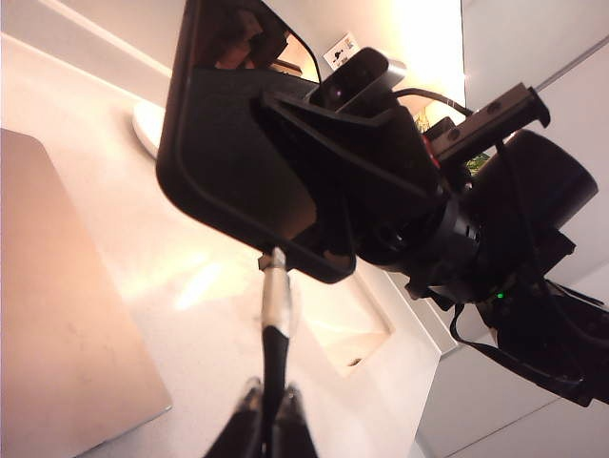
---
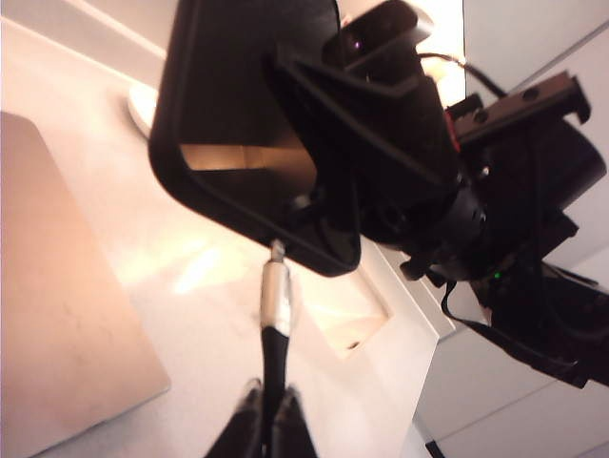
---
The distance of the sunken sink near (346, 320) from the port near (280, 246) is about 23.4 inches.
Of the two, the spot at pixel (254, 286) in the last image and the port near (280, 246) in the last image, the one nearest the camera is the port near (280, 246) in the last image.
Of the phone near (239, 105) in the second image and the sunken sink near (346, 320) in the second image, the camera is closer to the phone.
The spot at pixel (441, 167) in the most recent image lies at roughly 7.1 inches from the camera.
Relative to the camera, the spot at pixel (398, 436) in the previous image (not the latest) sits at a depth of 23.9 inches.
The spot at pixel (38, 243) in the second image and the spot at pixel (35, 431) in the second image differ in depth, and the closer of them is the spot at pixel (35, 431) in the second image.
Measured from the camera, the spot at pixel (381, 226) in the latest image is 8.4 inches away.
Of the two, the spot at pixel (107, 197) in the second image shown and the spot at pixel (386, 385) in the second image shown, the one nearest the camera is the spot at pixel (107, 197) in the second image shown.
